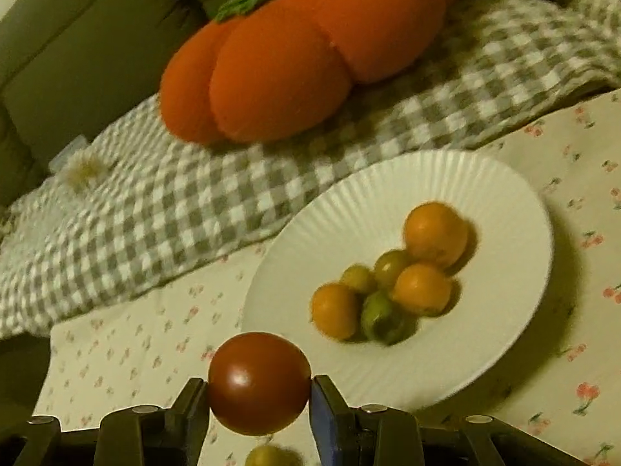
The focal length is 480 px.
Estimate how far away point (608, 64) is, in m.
0.285
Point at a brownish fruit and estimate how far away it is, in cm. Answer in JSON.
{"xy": [436, 232], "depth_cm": 27.7}
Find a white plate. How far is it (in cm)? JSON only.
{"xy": [354, 221], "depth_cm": 36.1}
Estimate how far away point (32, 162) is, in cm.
112.9
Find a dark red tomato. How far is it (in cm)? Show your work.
Position in the image: (260, 378)
Edge pixels: (259, 332), (259, 435)
Size in pixels = 435 - 332 = 103 px
Real size ≈ 3.1 cm
Distance from the camera = focal length * real size / size in pixels = 480 * 3.1 / 103 = 14.4 cm
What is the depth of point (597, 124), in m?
0.284
